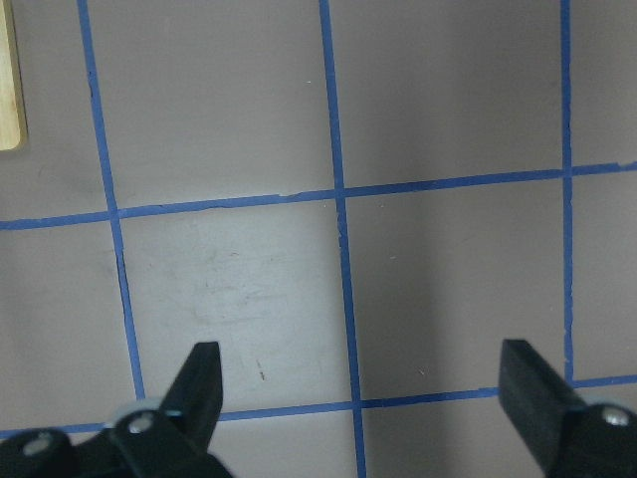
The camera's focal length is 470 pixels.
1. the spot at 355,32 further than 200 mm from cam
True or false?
True
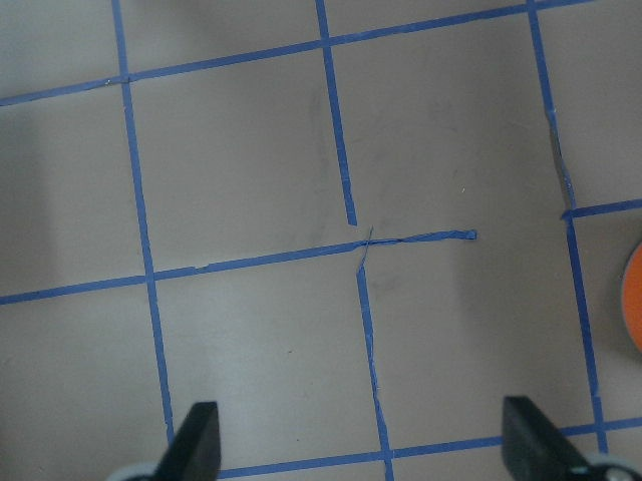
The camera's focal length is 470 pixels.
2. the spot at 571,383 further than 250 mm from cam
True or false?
True
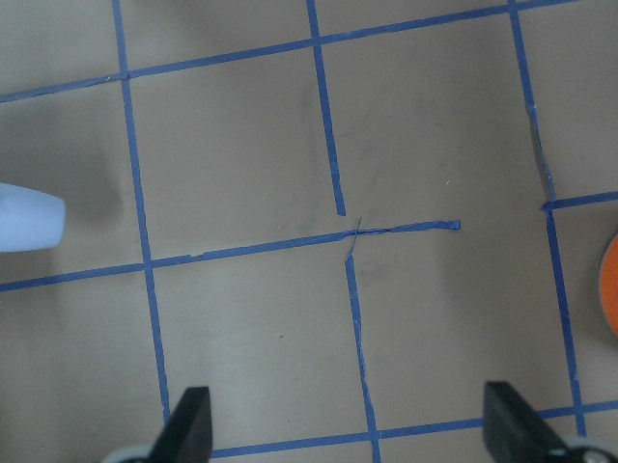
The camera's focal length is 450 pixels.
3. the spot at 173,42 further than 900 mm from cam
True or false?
False
